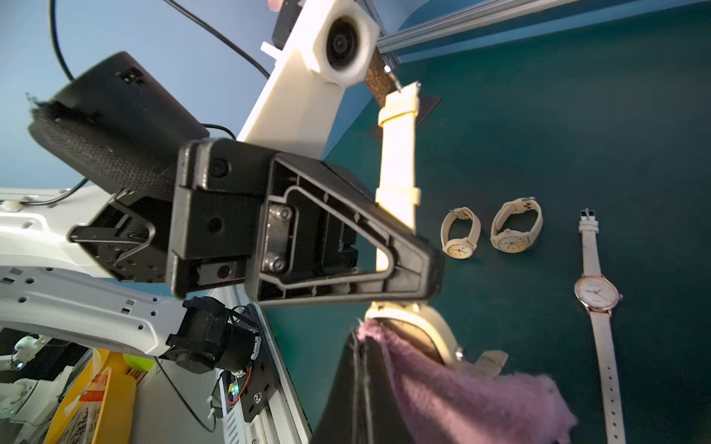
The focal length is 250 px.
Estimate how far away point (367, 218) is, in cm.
9.2
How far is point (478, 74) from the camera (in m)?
0.542
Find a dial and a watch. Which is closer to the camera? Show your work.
Dial: at (596, 292), depth ~ 23.5 cm
Watch: at (512, 241), depth ~ 29.0 cm
Compare the depths: 23.5 < 29.0
Answer: dial
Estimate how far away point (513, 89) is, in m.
0.455
